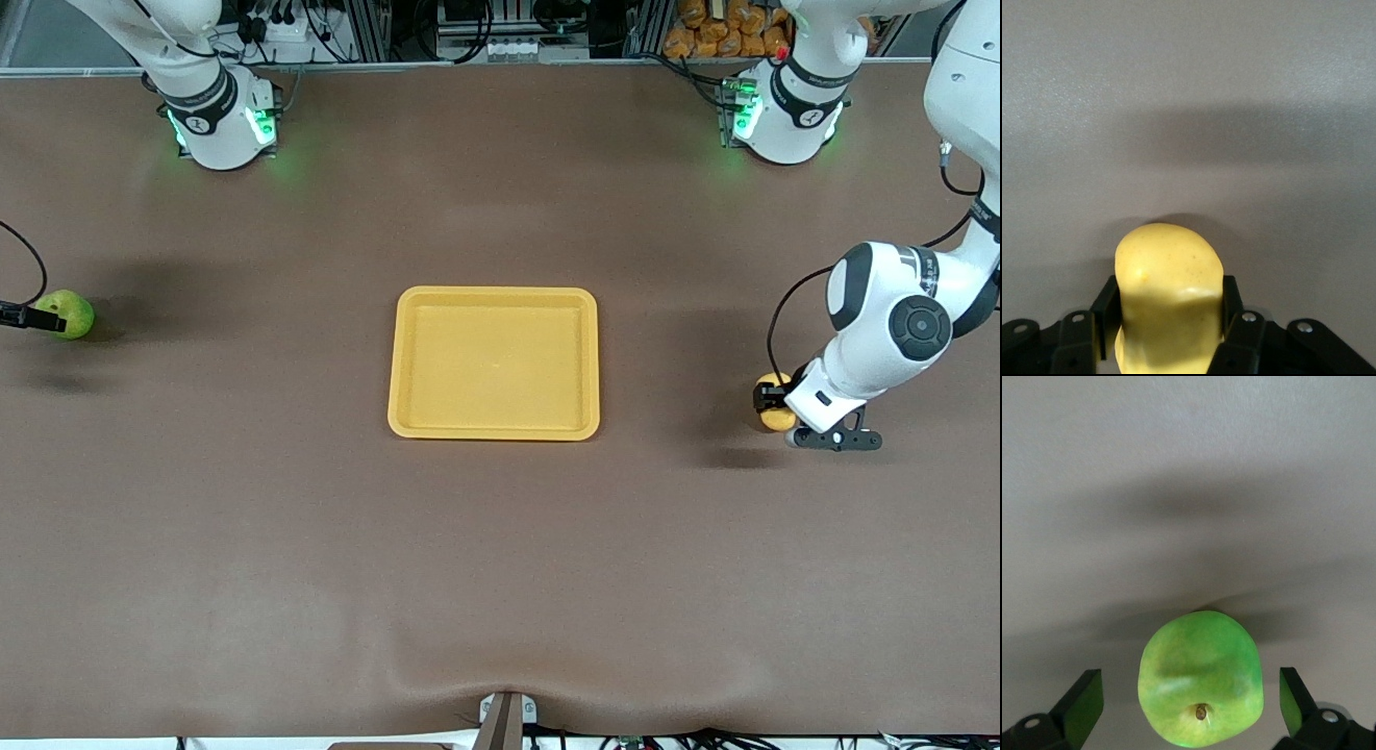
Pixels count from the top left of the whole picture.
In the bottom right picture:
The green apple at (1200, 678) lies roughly 0.006 meters from the fingertips.
